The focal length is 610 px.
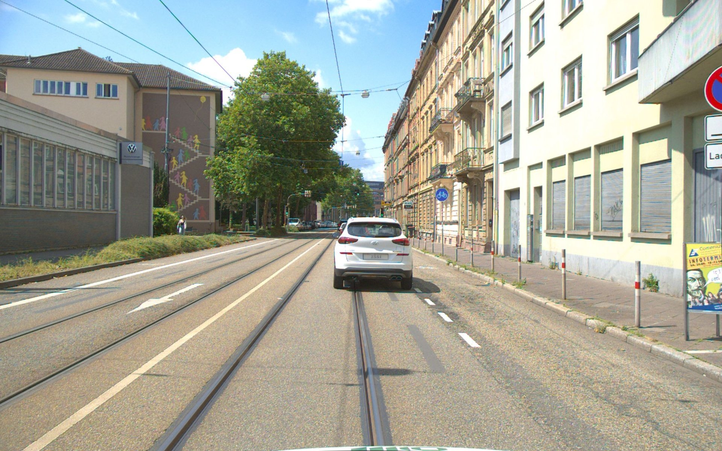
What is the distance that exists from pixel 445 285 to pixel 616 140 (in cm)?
592

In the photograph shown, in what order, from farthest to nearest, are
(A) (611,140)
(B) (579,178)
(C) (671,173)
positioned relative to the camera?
1. (B) (579,178)
2. (A) (611,140)
3. (C) (671,173)

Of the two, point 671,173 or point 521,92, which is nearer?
point 671,173

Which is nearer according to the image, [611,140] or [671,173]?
[671,173]

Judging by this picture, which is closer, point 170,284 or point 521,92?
point 170,284

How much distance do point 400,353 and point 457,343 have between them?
1088 millimetres

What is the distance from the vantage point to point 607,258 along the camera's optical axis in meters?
16.2

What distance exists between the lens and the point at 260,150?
5475 cm

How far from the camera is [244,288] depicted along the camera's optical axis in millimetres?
13805

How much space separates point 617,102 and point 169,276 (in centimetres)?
1271

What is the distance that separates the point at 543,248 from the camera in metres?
21.4

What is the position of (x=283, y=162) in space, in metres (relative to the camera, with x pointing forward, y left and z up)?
(58.16, 7.96, 5.45)

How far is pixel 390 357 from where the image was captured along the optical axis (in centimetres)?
700

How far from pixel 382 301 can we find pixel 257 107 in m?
46.6

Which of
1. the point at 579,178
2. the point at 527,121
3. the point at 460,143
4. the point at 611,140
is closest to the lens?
the point at 611,140

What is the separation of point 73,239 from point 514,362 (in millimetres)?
27228

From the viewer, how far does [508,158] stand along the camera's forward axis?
25.3m

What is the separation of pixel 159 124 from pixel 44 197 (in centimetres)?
3577

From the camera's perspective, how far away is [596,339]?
28.0 ft

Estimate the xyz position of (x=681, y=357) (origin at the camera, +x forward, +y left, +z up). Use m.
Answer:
(7.28, -3.78, -1.56)

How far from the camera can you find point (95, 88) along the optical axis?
5431cm

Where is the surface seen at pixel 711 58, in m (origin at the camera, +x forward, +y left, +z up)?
(9.82, -5.57, 2.52)

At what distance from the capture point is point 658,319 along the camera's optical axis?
9.64 meters
